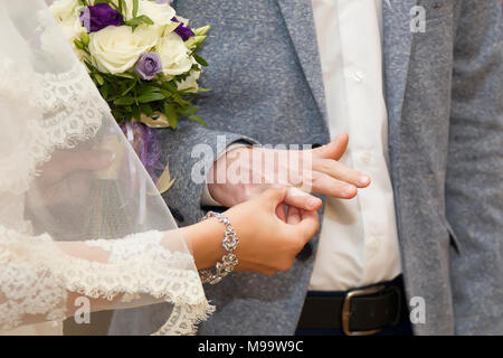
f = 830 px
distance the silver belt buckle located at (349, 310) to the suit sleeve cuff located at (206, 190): 0.213 metres.
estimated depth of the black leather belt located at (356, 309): 0.914 metres.
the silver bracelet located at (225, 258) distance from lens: 0.779 metres.
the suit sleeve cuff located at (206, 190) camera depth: 0.848 metres.
